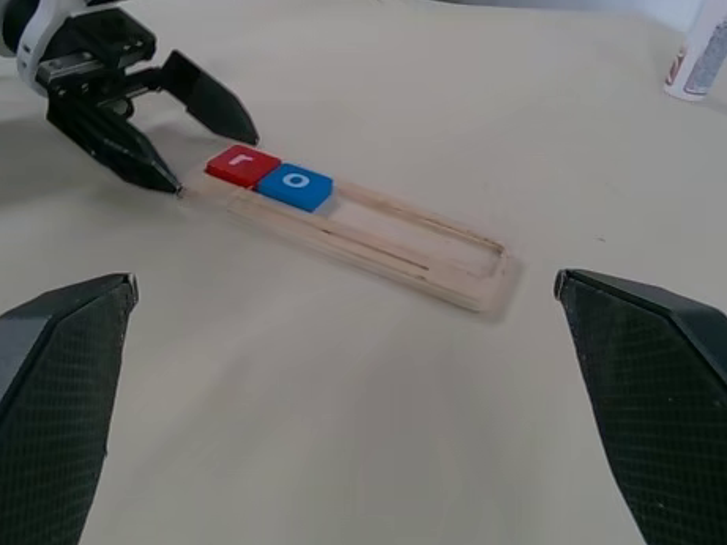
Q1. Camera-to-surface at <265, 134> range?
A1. 409 millimeters

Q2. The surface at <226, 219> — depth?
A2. 319 millimeters

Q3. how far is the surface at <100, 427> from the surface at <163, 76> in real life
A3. 319 millimeters

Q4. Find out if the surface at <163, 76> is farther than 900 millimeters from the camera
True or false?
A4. false

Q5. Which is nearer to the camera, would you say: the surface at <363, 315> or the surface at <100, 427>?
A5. the surface at <100, 427>

